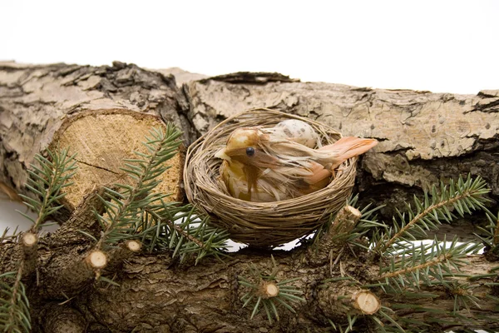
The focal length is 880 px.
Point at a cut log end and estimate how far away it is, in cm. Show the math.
Position in the image: (111, 151)
Edge pixels: (53, 141), (181, 164)
Apparent span = √((181 − 53)² + (164 − 141)²) = 130 px
Real span ≈ 8.3 cm
Depth = focal length × real span / apparent span = 880 × 8.3 / 130 = 56.2 cm
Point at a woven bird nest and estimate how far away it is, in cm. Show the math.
Position in the image: (260, 213)
Edge pixels: (184, 170), (342, 206)
Apparent span = √((342 − 184)² + (206 − 170)²) = 162 px
Real span ≈ 8.8 cm
Depth = focal length × real span / apparent span = 880 × 8.8 / 162 = 47.8 cm
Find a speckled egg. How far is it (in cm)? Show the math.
Position in the image: (298, 132)
Edge pixels: (277, 124), (318, 140)
Apparent span = √((318 − 277)² + (140 − 124)²) = 44 px
Real span ≈ 2.6 cm
Depth = focal length × real span / apparent span = 880 × 2.6 / 44 = 52.0 cm
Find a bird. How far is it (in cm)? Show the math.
Position in the image: (283, 161)
Edge pixels: (219, 170), (376, 143)
Apparent span = √((376 − 219)² + (170 − 143)²) = 159 px
Real span ≈ 8.9 cm
Depth = focal length × real span / apparent span = 880 × 8.9 / 159 = 49.3 cm
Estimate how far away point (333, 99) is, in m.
0.59
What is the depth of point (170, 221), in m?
0.46
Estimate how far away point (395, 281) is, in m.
0.42
